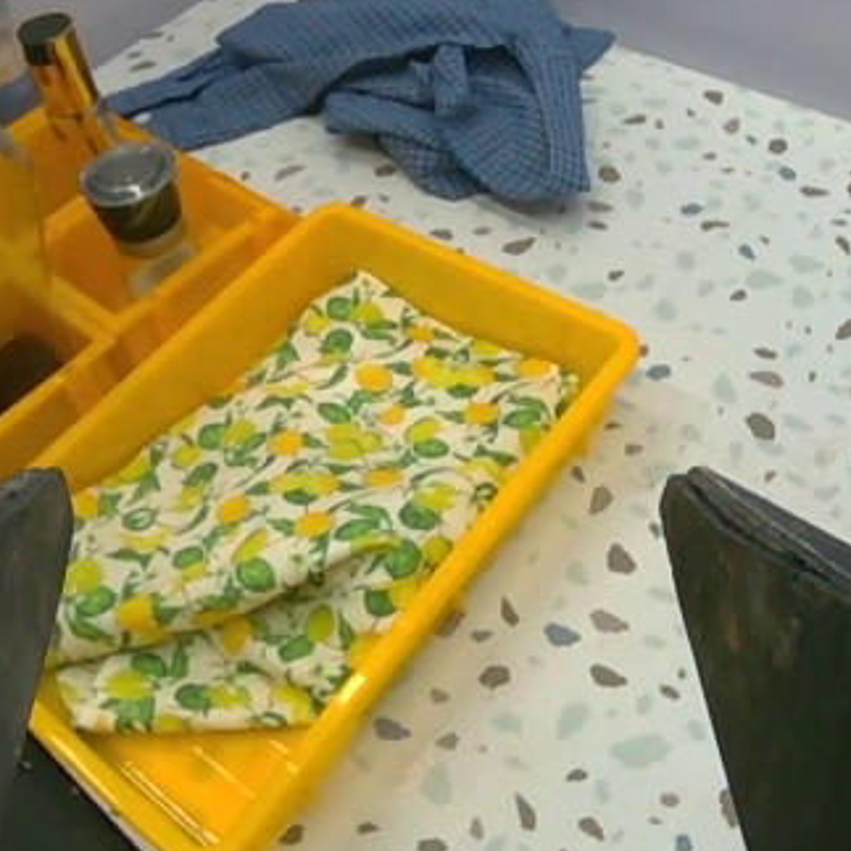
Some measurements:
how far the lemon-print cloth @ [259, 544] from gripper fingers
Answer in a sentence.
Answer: The lemon-print cloth is 40.5 cm away.
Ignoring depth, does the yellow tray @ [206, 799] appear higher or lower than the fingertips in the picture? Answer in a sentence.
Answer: In the picture, the yellow tray @ [206, 799] appears lower than the fingertips.
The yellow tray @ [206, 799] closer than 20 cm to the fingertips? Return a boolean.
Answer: false
